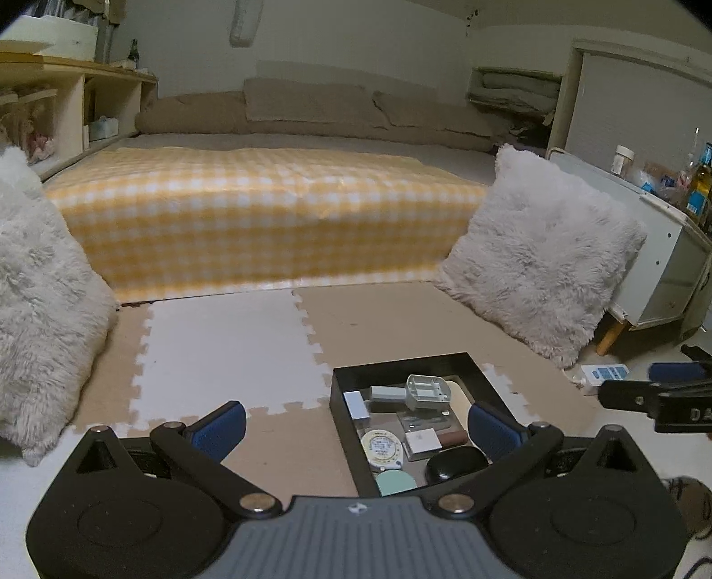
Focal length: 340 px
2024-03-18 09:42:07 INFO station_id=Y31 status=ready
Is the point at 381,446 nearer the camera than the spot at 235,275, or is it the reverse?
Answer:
The point at 381,446.
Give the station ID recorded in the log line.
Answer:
The station ID is Y31.
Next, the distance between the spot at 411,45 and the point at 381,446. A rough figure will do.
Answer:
Around 2.26 m.
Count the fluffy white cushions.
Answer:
There are two fluffy white cushions.
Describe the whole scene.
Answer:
The view looks across a small room with interlocking foam mats on the floor and a low bed or platform draped in a checked cloth at the back. Fluffy pale cushions stand on either side, with shelves at the left and a white cabinet at the right. In front, between the dark gripper's blue-padded fingers, is an open container of assorted small items.
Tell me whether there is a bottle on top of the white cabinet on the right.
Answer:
Yes, there is.
